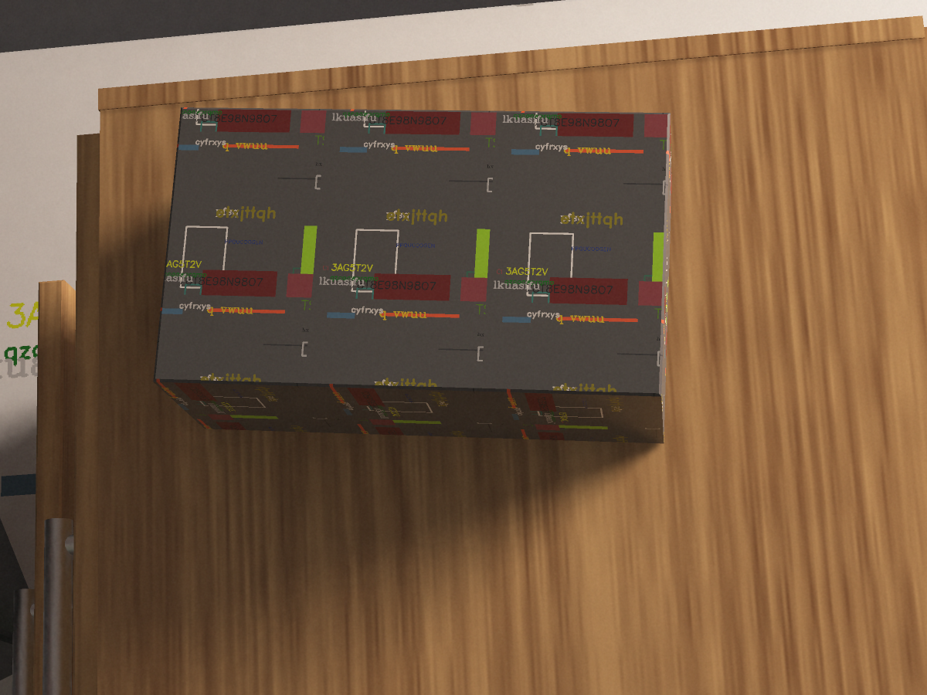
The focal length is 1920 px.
(1) depth from camera for the box at column 419, row 272
Answer in a sentence.
Solution: The distance from the camera to the box at column 419, row 272 comes out to 59.3 cm.
(2) Length of the straight line joining the box at column 419, row 272 and the spot at column 497, row 384? Answer in a sentence.
Solution: The segment joining the box at column 419, row 272 and the spot at column 497, row 384 has a length of 4.4 cm.
(3) The spot at column 638, row 124 or the spot at column 12, row 612: which one is nearer the camera? Answer in a sentence.
Solution: Of the spot at column 638, row 124 and the spot at column 12, row 612, the shallower in depth is the spot at column 638, row 124.
(4) From the camera's point of view, is the spot at column 5, row 664 or the spot at column 746, row 350 farther away? Answer in a sentence.
Solution: Of the spot at column 746, row 350 and the spot at column 5, row 664, the one with the larger depth is the spot at column 5, row 664.
(5) closer to camera: the spot at column 103, row 512 or the spot at column 17, row 564? Answer in a sentence.
Solution: Of the two, the spot at column 103, row 512 and the spot at column 17, row 564, the one nearest the camera is the spot at column 103, row 512.
(6) depth of the spot at column 497, row 384
Answer in a sentence.
Solution: The z-distance from the camera to the spot at column 497, row 384 is 58.1 cm.
